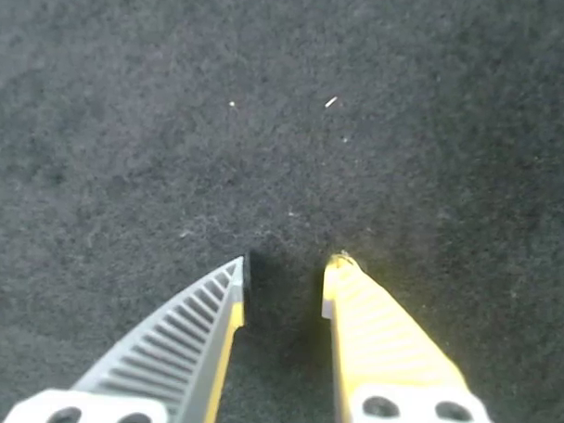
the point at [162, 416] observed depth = 7 centimeters
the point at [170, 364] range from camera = 8 centimeters
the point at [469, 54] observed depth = 10 centimeters
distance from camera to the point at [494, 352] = 13 centimeters
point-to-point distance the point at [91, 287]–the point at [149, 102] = 5 centimeters
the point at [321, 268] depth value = 12 centimeters
